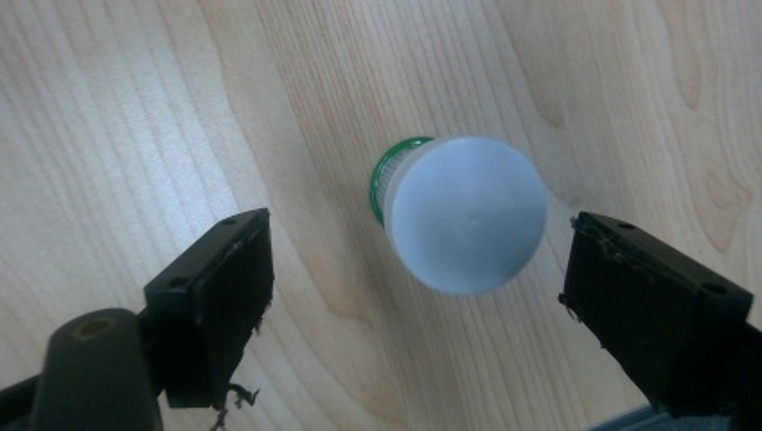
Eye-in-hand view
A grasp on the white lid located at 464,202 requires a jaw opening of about 40 mm.
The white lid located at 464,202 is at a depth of 92 mm.
